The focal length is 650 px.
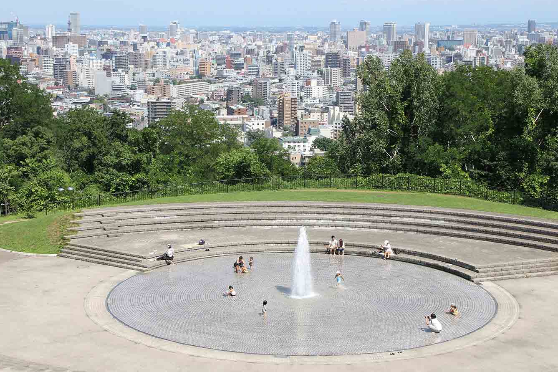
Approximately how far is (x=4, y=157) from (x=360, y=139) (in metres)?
28.1

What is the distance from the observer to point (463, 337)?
891 inches

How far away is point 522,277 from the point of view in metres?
29.2

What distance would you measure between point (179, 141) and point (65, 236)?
87.3 ft

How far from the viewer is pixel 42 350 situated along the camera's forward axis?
21.1m

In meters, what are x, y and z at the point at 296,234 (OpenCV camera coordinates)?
(0.96, 2.64, 35.97)

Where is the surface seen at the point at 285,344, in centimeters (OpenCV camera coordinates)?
(22, 531, 2186)

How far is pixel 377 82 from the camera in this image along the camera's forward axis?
49197 millimetres

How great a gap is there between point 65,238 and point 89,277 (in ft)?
18.8

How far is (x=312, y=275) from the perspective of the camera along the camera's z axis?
98.3ft

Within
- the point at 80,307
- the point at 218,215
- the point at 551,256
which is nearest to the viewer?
the point at 80,307

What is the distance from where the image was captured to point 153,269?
101 feet

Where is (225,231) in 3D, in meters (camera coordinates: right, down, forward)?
(-2.97, 2.53, 36.64)

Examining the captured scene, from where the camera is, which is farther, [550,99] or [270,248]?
[550,99]

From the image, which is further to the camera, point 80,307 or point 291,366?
point 80,307

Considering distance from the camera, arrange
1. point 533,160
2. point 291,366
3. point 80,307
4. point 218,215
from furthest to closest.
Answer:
point 533,160 → point 218,215 → point 80,307 → point 291,366

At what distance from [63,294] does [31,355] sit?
6.33 meters

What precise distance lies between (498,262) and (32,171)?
110 ft

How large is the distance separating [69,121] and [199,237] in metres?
36.3

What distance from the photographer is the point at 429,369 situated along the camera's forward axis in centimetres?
2003

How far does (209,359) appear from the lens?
20.8 meters

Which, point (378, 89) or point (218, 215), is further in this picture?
point (378, 89)

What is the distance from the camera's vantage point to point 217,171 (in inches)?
1944
